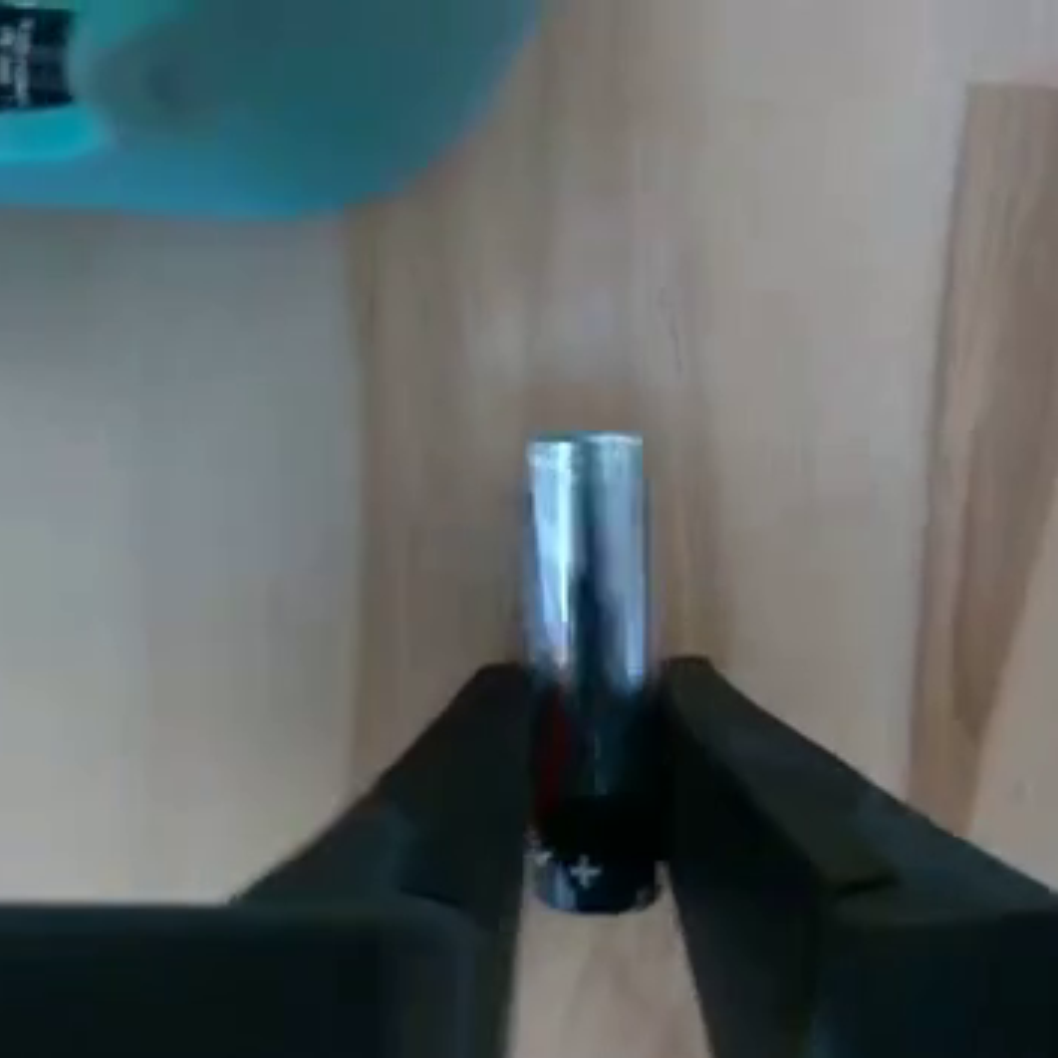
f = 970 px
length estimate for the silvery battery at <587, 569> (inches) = 1.7
